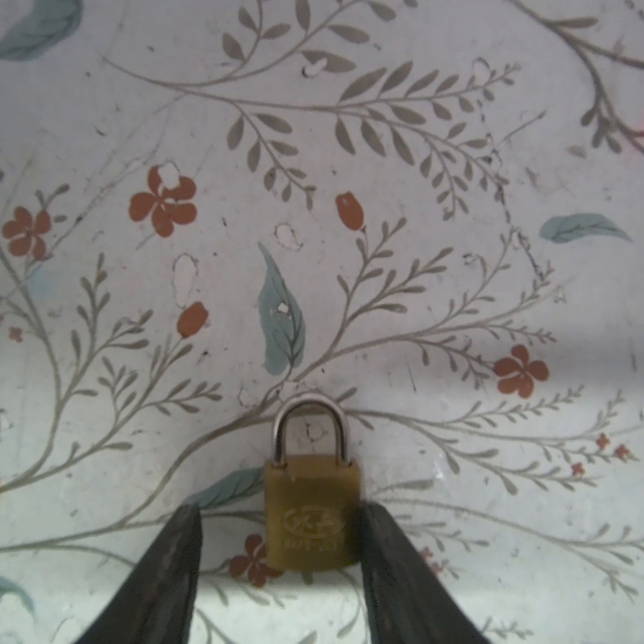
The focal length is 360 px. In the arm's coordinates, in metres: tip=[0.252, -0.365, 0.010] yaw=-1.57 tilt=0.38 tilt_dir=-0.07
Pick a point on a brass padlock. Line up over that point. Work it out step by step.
Brass padlock: pixel (312, 484)
Where the gripper would land: (277, 527)
Gap right in the picture ≈ 0.009 m
Gap up in the picture ≈ 0.012 m
Picture right, in the arm's axes = (cos(yaw), sin(yaw)) = (cos(-1.57), sin(-1.57)) = (0.001, -1.000)
Picture up, in the arm's axes = (-sin(yaw), cos(yaw)) = (1.000, 0.001)
Move = gap right * picture right + gap up * picture up = 0.009 * (0.001, -1.000) + 0.012 * (1.000, 0.001) = (0.012, -0.009) m
Goal = tip + move = (0.252, -0.365) + (0.012, -0.009) = (0.264, -0.374) m
Distance to move = sqrt(0.012^2 + (-0.009)^2) = 0.015 m
Lined up to begin with (within 0.02 m)? 0.015 < 0.02, so yes
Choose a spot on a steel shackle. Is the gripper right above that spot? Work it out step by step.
Steel shackle: pixel (305, 399)
Where the gripper would land: (277, 527)
Gap right in the picture ≈ 0.008 m
Gap up in the picture ≈ 0.030 m
Picture right, in the arm's axes = (cos(yaw), sin(yaw)) = (cos(-1.57), sin(-1.57)) = (0.001, -1.000)
Picture up, in the arm's axes = (-sin(yaw), cos(yaw)) = (1.000, 0.001)
Move = gap right * picture right + gap up * picture up = 0.008 * (0.001, -1.000) + 0.030 * (1.000, 0.001) = (0.030, -0.008) m
Goal = tip + move = (0.252, -0.365) + (0.030, -0.008) = (0.282, -0.373) m
Distance to move = sqrt(0.030^2 + (-0.008)^2) = 0.031 m
Lined up (within 0.02 m)? 0.031 >= 0.02, so no
